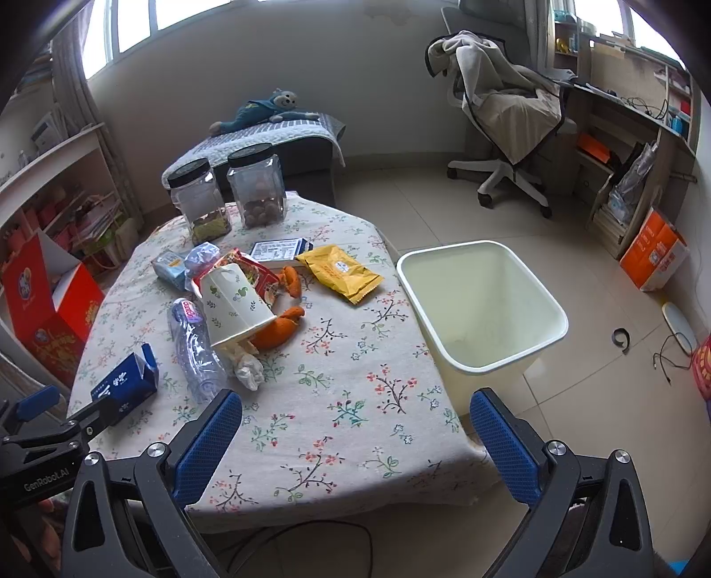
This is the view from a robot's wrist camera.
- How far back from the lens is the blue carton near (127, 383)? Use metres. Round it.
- 0.25 metres.
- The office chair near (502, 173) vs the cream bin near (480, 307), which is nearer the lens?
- That would be the cream bin.
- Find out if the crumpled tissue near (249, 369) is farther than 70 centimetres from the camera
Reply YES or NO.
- NO
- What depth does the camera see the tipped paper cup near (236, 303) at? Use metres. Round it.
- About 0.28 metres.
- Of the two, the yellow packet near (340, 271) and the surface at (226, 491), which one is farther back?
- The yellow packet near (340, 271) is further away.
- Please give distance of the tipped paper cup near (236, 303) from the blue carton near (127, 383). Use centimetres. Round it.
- It's about 19 centimetres.
